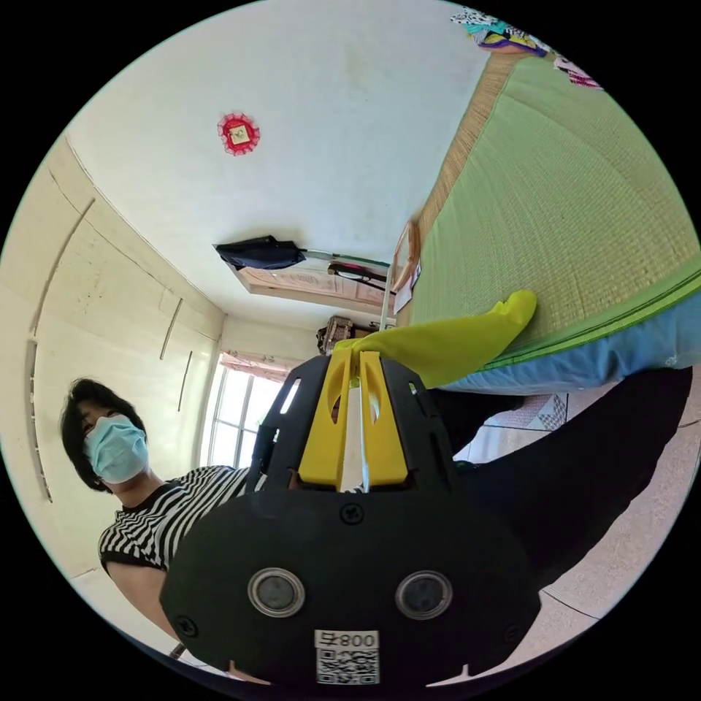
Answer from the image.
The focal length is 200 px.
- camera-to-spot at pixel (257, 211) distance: 1.35 m
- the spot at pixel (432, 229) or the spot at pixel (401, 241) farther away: The spot at pixel (401, 241)
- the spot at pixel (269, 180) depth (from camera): 1.05 m
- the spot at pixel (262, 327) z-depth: 4.02 m
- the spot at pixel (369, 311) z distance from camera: 2.92 m
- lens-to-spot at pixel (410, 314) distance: 1.25 m
